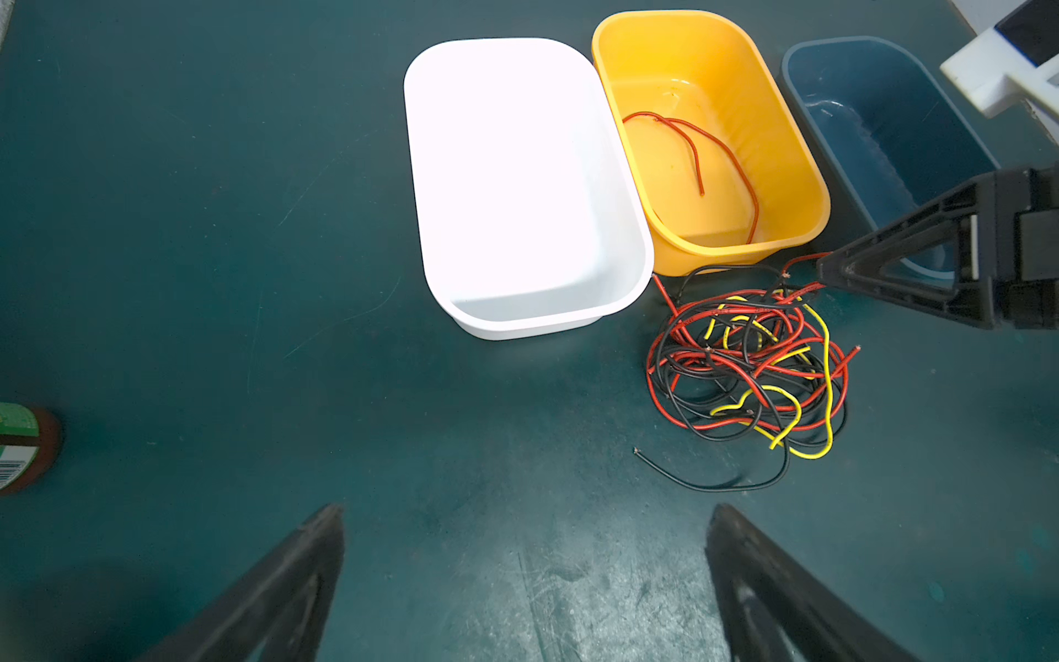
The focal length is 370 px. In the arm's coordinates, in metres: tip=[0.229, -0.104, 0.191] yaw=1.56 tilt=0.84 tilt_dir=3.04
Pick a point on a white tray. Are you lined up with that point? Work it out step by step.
White tray: at (538, 254)
Where the gripper would land if lowered vertically: (492, 493)
Gap right in the image ≈ 0.036 m
Gap up in the image ≈ 0.182 m
Image right, in the arm's axes = (cos(yaw), sin(yaw)) = (cos(1.56), sin(1.56)) = (0.011, 1.000)
Image up, in the arm's axes = (-sin(yaw), cos(yaw)) = (-1.000, 0.011)
Move = gap right × image right + gap up × image up = 0.036 × (0.011, 1.000) + 0.182 × (-1.000, 0.011) = (-0.182, 0.038) m
Goal = tip + move = (0.229, -0.104) + (-0.182, 0.038) = (0.047, -0.066) m
Distance to move = √((-0.182)² + 0.038²) = 0.186 m
Lined up (within 0.02 m)? 0.186 ≥ 0.02, so no
